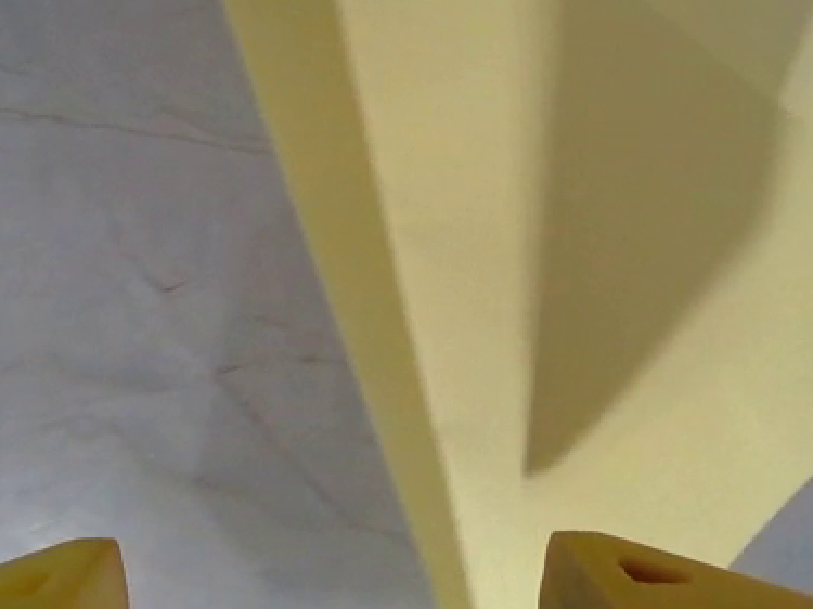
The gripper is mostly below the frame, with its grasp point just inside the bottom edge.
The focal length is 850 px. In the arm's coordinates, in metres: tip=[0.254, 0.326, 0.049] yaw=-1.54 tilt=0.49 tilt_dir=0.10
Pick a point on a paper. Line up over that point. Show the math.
Paper: at (623, 297)
Where the gripper would land: (339, 503)
Offset right in the picture ≈ 0.042 m
Offset up in the picture ≈ 0.030 m
Picture right, in the arm's axes = (cos(yaw), sin(yaw)) = (cos(-1.54), sin(-1.54)) = (0.031, -1.000)
Picture up, in the arm's axes = (-sin(yaw), cos(yaw)) = (1.000, 0.031)
Move = offset right · picture right + offset up · picture up = 0.042 · (0.031, -1.000) + 0.030 · (1.000, 0.031) = (0.031, -0.041) m
Goal = tip + move = (0.254, 0.326) + (0.031, -0.041) = (0.285, 0.285) m
Distance to move = √(0.031² + (-0.041)²) = 0.051 m
Lined up to begin with (within 0.02 m)? 0.051 ≥ 0.02, so no
